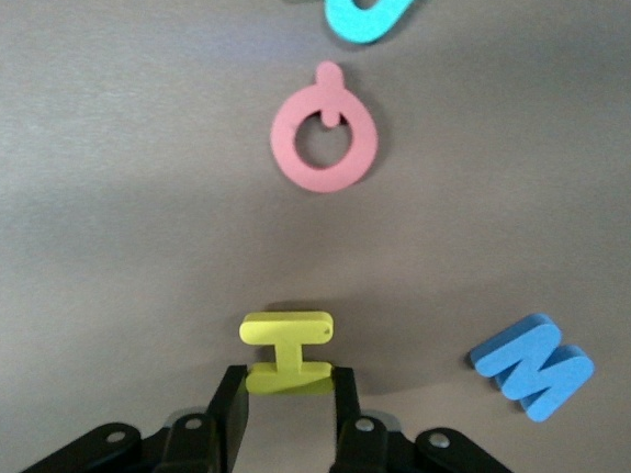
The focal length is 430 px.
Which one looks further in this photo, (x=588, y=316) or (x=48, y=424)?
(x=48, y=424)

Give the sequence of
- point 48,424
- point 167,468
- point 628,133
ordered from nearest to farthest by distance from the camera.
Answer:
point 167,468 → point 628,133 → point 48,424

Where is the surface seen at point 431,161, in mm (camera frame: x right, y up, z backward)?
(38, 24, -138)

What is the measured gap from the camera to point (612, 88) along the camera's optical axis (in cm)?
13.0

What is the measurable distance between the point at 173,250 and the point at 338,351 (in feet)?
0.23

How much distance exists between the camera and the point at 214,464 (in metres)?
0.10

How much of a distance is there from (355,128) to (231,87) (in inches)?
1.63

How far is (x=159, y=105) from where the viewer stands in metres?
0.14

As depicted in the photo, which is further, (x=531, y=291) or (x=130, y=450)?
(x=531, y=291)

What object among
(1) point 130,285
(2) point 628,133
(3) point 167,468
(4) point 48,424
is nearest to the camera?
(3) point 167,468

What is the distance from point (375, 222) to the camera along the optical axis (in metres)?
0.14

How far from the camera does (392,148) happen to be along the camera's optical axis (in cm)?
13.8

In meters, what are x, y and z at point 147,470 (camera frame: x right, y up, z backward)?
(-0.042, -0.059, -0.105)

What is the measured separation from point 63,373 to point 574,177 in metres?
0.20

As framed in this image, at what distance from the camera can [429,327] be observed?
0.16 m

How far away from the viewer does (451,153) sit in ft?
0.45

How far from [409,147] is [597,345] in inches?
4.09

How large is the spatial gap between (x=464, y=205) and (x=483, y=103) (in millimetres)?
33

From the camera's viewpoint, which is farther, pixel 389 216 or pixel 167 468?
pixel 389 216

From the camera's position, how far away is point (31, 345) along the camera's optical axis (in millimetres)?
166

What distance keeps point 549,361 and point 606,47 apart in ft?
0.35

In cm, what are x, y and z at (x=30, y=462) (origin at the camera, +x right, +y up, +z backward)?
(-12.6, -10.0, -18.5)

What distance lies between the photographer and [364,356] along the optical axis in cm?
16.2
